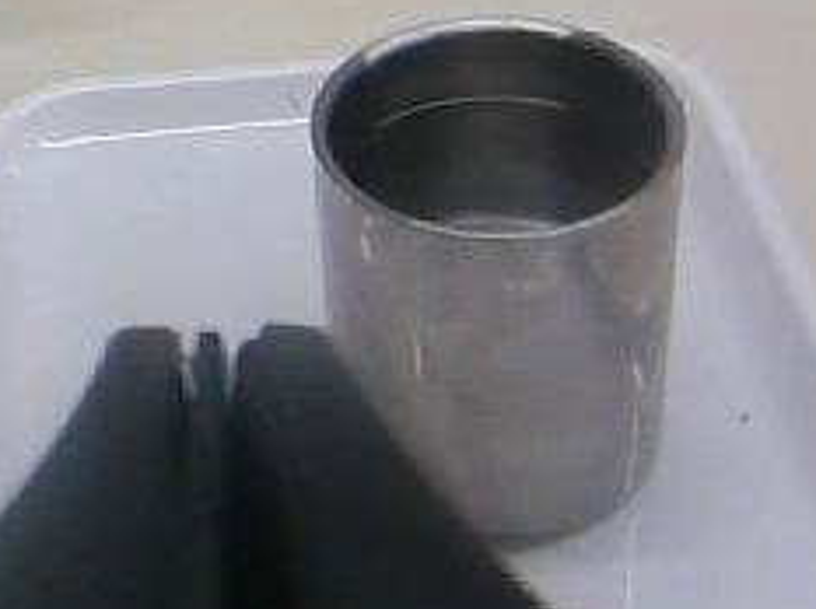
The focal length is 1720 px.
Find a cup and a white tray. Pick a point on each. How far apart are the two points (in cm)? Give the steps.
Cup: pixel (502, 159), depth ≈ 36.5 cm
White tray: pixel (775, 586), depth ≈ 32.3 cm
Offset across the image ≈ 8.9 cm
Depth offset = 36.5 - 32.3 = 4.2 cm
Straight-line distance = √(offset across the image² + depth offset²) = √(8.9² + 4.2²) = 9.8 cm
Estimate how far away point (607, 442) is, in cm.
33.0
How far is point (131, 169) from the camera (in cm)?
44.9
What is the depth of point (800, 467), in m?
0.347
